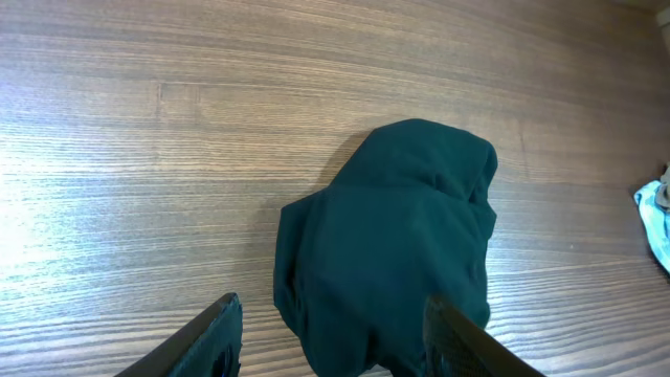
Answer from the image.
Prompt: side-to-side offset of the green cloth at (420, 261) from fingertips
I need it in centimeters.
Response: Right by 7.4 cm

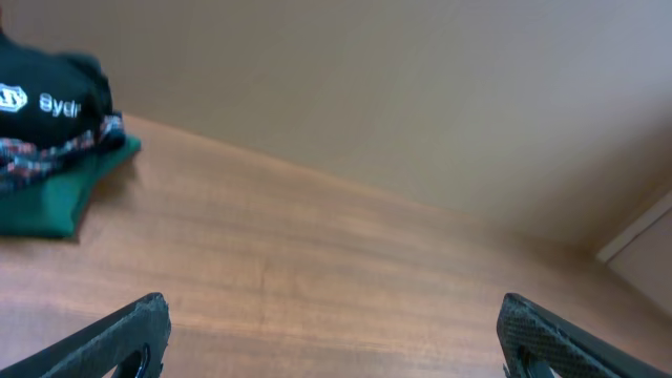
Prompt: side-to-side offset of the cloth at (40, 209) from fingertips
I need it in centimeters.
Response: Left by 25.2 cm

